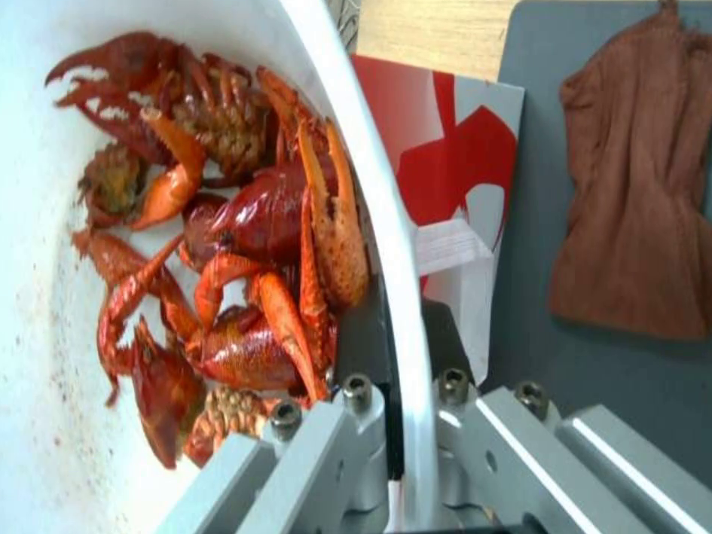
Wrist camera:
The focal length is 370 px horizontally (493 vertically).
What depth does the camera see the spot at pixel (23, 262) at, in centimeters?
17.7cm
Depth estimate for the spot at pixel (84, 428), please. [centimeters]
18.8cm
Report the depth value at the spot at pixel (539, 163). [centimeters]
41.2cm
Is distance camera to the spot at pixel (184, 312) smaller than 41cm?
yes
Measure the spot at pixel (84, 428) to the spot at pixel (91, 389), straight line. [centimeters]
1.5cm
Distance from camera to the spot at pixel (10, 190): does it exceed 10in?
no
